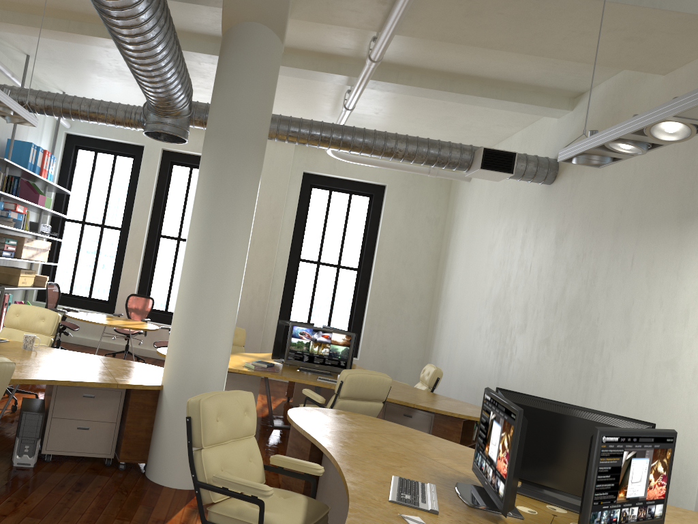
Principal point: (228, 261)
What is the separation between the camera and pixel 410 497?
3.00 metres

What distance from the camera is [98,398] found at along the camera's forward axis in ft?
16.0

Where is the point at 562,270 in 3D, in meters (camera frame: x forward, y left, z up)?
(6.65, -3.67, -0.09)

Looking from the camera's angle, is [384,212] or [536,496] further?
[384,212]

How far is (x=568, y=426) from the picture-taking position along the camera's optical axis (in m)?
3.40

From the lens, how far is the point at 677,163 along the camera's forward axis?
5053mm

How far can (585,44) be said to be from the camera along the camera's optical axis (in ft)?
16.8

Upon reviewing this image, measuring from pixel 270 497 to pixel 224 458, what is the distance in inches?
17.3

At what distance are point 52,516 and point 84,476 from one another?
0.79 meters

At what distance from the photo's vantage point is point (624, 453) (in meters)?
2.79

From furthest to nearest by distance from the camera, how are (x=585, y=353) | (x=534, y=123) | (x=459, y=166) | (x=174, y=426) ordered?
(x=534, y=123) > (x=459, y=166) > (x=585, y=353) > (x=174, y=426)

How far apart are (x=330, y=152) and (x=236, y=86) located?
538 centimetres

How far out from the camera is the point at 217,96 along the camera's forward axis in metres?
4.89

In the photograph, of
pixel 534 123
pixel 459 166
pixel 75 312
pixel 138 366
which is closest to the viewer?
pixel 138 366

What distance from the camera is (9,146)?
944cm

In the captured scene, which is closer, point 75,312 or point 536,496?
point 536,496

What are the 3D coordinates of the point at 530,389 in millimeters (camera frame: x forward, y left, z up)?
(6896, -3450, -1458)

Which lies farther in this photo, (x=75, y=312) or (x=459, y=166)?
(x=75, y=312)

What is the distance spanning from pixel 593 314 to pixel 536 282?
4.38 feet

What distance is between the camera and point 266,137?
495 cm

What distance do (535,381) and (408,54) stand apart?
154 inches

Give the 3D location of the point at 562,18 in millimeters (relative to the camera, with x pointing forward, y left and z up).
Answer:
(4767, -2632, 1916)

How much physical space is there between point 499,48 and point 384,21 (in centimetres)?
109
